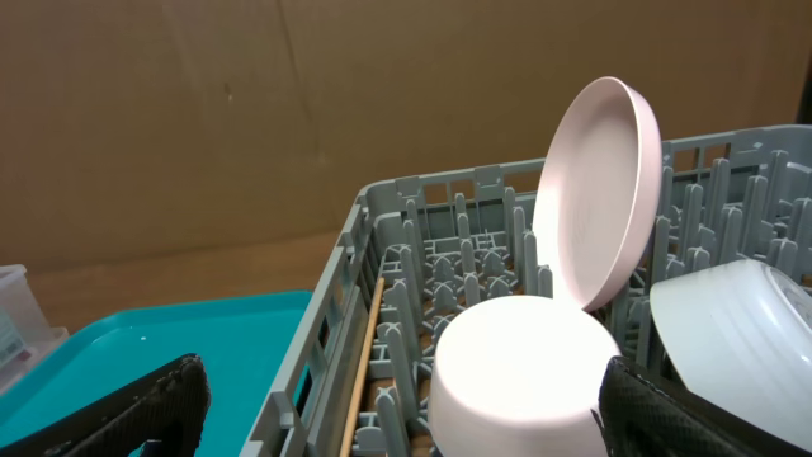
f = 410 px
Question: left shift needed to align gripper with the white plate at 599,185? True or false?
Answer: False.

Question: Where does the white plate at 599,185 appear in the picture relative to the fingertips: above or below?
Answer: Above.

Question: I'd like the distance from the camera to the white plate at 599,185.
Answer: Roughly 330 millimetres.

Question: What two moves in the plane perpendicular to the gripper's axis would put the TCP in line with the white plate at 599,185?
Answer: Right by 157 millimetres and down by 36 millimetres.

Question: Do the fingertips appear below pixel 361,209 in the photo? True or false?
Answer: True.

